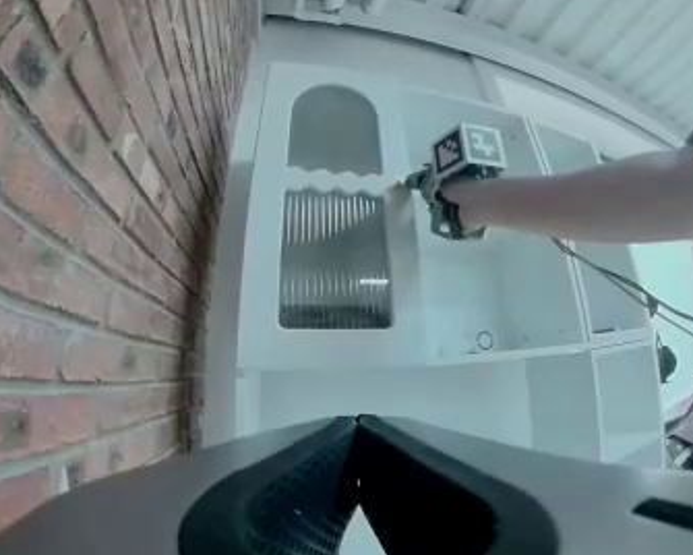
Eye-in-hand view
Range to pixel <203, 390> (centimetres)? Around 68.9cm.
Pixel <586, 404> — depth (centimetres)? 56.5cm or so.
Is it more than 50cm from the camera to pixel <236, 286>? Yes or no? yes
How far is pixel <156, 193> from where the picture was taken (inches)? Close to 16.0in.
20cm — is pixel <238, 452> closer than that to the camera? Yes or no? yes
